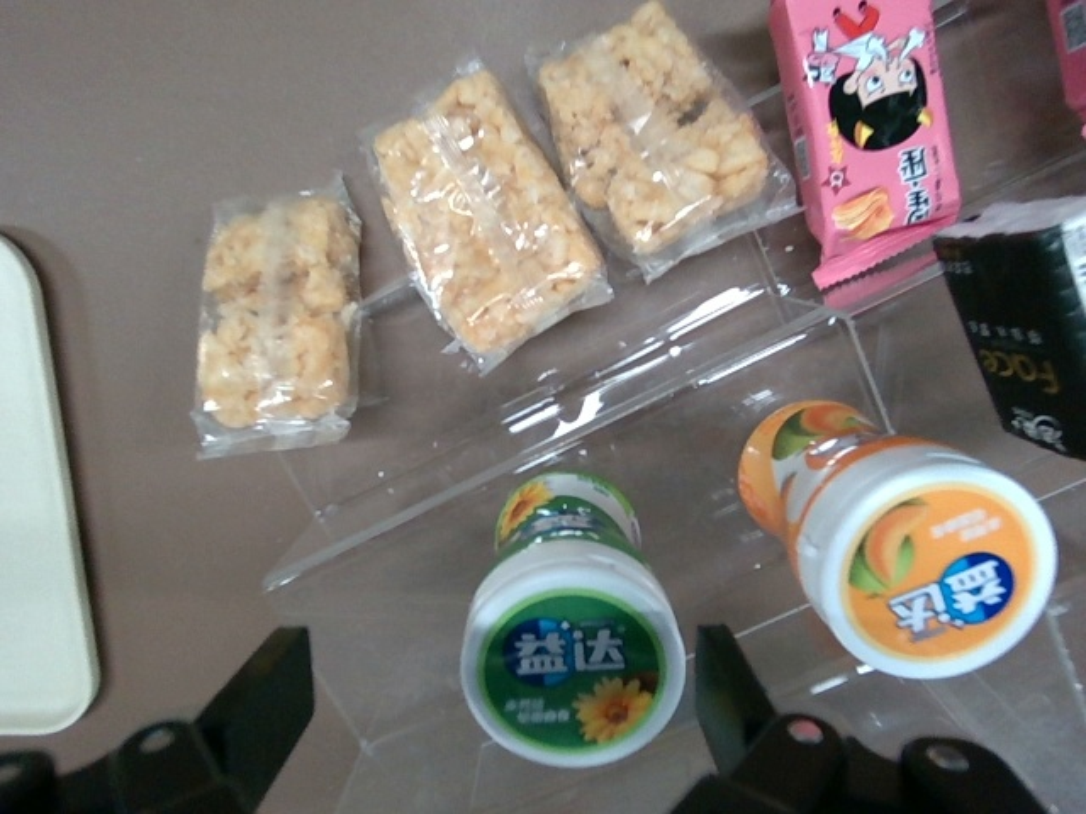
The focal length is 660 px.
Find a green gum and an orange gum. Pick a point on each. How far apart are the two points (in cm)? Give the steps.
Green gum: at (572, 641), depth ≈ 15.4 cm
Orange gum: at (898, 535), depth ≈ 14.7 cm
Offset in the image plane ≈ 7.8 cm
Depth offset = 15.4 − 14.7 = 0.7 cm
Straight-line distance = √(offset in the image plane² + depth offset²) = √(7.8² + 0.7²) = 7.8 cm
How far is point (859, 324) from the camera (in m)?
0.30
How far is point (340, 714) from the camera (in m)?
0.35
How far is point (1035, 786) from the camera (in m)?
0.18
